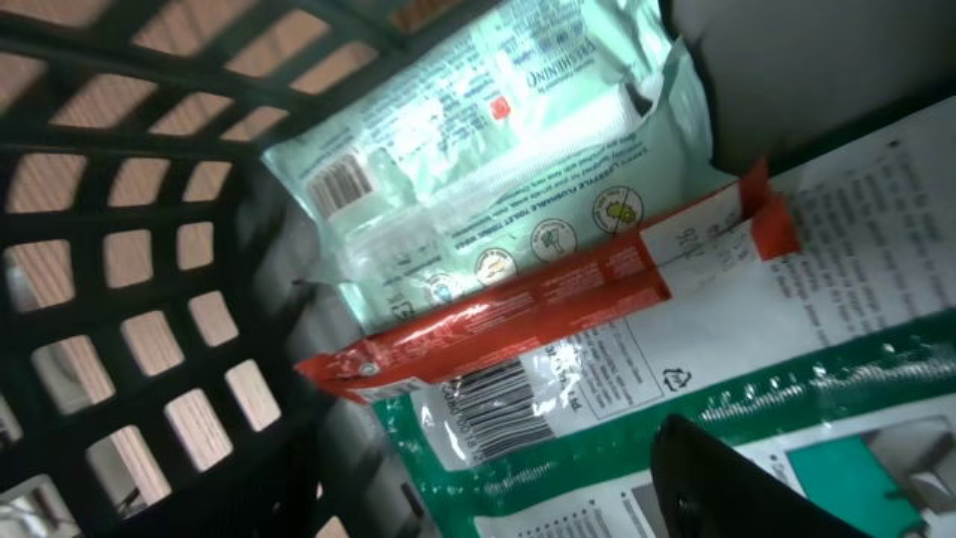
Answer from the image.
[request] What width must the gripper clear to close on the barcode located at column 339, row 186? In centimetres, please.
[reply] The span of the barcode located at column 339, row 186 from edge to edge is 1.3 centimetres.
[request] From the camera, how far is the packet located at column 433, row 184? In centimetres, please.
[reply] The packet located at column 433, row 184 sits 14.1 centimetres from the camera.
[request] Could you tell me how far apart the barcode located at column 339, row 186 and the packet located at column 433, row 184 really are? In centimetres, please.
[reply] The 3D distance between the barcode located at column 339, row 186 and the packet located at column 433, row 184 comes to 3.1 centimetres.
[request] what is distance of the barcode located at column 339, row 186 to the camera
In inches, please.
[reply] The barcode located at column 339, row 186 sits 5.9 inches from the camera.
